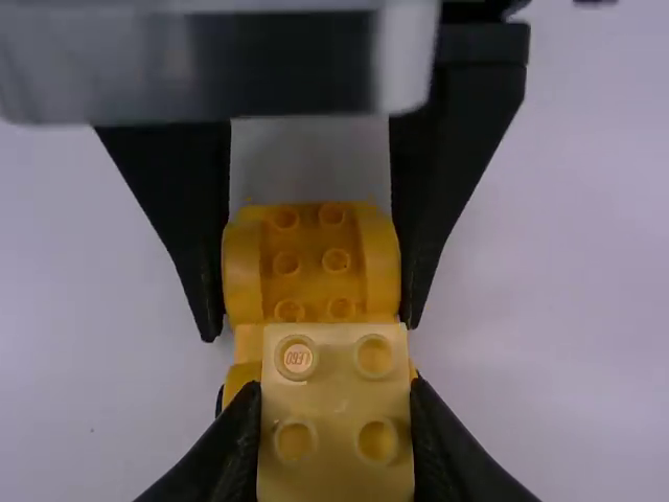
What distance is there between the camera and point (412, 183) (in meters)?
0.115

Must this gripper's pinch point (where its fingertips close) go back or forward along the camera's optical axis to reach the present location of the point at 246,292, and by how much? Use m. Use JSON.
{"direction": "forward", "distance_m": 0.028}

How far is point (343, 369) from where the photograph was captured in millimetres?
93

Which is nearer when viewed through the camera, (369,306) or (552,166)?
(369,306)

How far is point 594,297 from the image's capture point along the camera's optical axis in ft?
0.524

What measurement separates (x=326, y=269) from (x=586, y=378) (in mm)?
105

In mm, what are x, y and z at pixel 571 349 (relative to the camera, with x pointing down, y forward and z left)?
(35, 152, -88)

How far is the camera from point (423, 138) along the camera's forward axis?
10.5 cm

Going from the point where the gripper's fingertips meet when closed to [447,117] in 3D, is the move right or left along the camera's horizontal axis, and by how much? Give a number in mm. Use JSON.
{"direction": "right", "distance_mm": 26}

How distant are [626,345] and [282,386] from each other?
0.137m

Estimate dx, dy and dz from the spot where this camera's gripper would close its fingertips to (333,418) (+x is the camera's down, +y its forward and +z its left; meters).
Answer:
(0.001, -0.005, 0.001)

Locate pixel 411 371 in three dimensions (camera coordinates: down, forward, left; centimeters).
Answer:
(3.0, 10.4, -1.9)

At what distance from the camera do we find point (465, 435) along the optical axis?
0.219 feet

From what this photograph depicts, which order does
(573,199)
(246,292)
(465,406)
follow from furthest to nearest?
(573,199) > (465,406) > (246,292)

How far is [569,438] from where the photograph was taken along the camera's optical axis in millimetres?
141

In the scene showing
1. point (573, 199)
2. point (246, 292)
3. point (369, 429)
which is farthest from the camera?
point (573, 199)

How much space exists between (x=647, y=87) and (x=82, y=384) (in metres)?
0.277

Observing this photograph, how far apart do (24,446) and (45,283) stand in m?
0.055

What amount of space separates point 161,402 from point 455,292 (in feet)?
0.369

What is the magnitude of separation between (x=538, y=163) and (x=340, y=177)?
8.8cm

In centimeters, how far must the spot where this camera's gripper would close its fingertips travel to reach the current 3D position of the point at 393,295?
4.5

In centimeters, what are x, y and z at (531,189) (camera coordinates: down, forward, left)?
(-2.8, 17.5, -8.4)

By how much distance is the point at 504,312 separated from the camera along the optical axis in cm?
15.6

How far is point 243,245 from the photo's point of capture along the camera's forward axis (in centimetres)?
12.4

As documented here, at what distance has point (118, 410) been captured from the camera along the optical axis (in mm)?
136

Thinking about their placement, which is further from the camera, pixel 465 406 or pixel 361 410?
pixel 465 406
